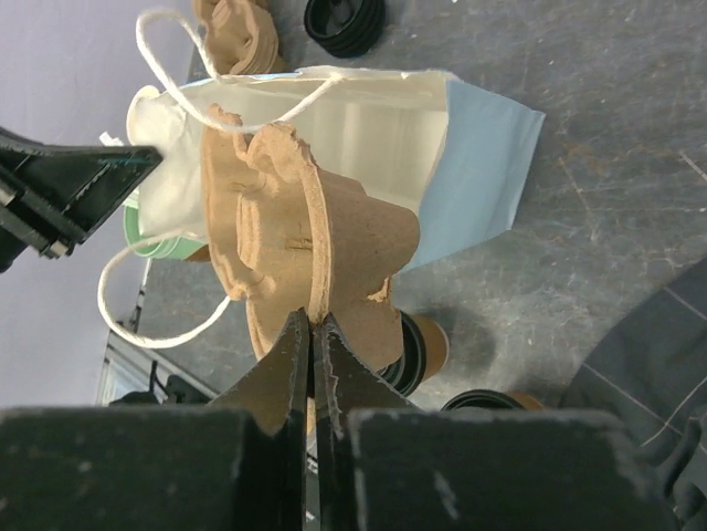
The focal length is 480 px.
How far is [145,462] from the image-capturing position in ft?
0.099

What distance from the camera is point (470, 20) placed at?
51.2cm

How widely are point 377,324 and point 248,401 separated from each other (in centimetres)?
9.7

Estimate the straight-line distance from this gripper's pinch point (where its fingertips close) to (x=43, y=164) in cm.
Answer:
26.5

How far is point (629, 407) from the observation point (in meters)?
0.402

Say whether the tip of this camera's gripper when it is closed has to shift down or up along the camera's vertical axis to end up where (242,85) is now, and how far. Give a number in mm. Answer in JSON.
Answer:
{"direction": "up", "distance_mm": 117}

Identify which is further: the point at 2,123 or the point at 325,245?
the point at 2,123

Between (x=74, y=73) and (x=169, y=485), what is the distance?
0.869m

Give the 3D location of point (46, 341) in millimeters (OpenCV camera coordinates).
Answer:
(-535, 132, 790)

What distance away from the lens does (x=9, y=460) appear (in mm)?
30

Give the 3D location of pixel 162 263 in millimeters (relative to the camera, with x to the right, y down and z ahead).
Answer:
(-328, -3, 797)

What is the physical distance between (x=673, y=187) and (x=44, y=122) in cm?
81.0

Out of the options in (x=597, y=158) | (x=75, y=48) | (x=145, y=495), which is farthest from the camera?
(x=75, y=48)

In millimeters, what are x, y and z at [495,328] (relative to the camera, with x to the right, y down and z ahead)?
(137, 61, 476)

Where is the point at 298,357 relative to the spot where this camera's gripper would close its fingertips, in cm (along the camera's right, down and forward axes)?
(0.1, 0.3, -4.7)

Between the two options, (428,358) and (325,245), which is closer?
(325,245)

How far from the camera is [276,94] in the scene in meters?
0.265

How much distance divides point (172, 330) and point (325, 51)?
19.26 inches

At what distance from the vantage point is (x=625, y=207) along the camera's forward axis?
1.384 feet

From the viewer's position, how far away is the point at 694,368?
1.254 feet

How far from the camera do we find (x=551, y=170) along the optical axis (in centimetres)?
45.7

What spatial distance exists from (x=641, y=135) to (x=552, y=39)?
0.411ft

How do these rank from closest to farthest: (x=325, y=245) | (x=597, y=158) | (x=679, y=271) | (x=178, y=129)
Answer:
1. (x=325, y=245)
2. (x=178, y=129)
3. (x=679, y=271)
4. (x=597, y=158)

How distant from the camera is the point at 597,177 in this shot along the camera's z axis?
435 mm

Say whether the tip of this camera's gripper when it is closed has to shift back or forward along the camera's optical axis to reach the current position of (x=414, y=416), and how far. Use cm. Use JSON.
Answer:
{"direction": "back", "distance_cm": 11.5}

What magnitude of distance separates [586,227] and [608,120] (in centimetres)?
9.5

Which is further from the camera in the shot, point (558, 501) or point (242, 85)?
point (242, 85)
